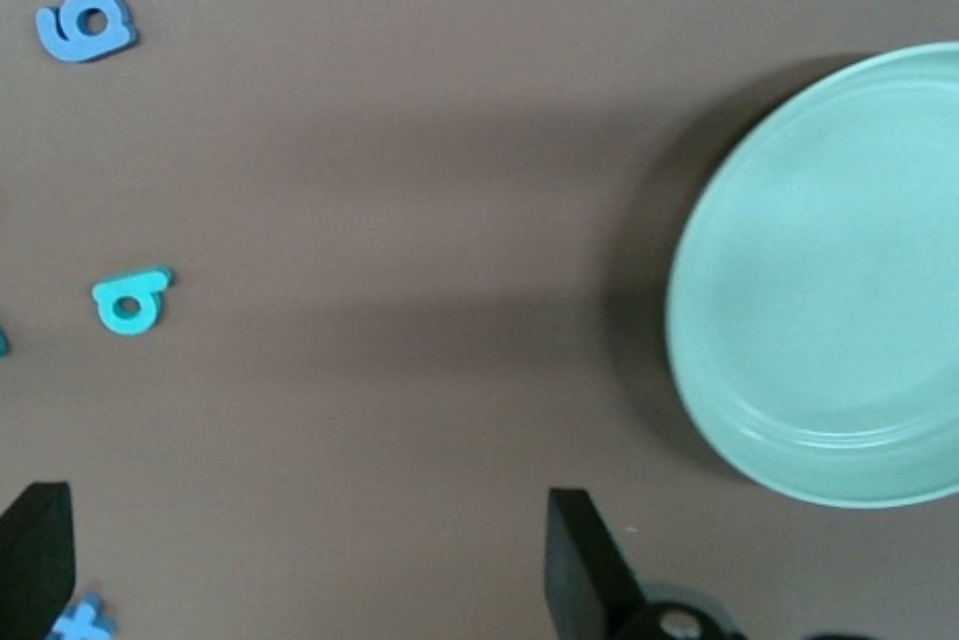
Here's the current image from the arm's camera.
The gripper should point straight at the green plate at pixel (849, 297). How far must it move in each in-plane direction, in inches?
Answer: 8.5 inches right, 0.1 inches up.
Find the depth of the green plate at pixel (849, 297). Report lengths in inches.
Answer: 13.4 inches.
